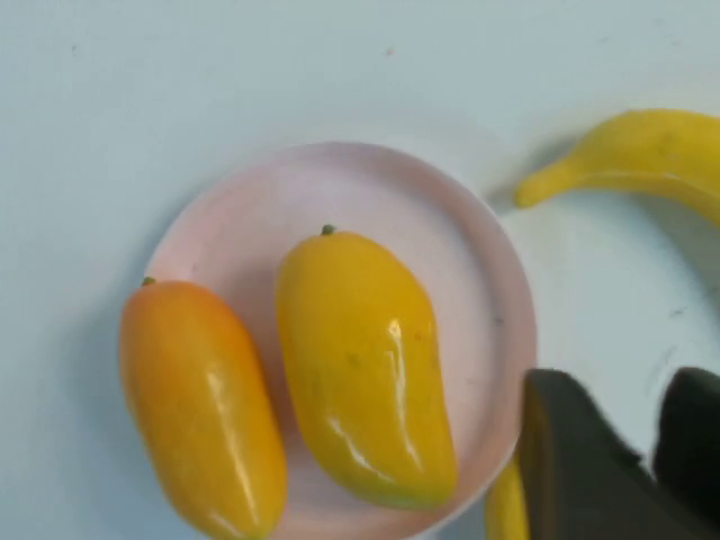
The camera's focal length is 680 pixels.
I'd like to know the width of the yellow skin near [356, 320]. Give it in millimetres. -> 60 millimetres
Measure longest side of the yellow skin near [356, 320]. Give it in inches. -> 4.3 inches
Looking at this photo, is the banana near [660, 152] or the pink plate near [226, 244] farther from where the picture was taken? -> the pink plate
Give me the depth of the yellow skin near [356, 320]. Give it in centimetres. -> 25.7 centimetres
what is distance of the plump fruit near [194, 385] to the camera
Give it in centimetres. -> 26.5 centimetres
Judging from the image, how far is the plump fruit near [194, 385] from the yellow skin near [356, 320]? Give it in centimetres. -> 6.8 centimetres
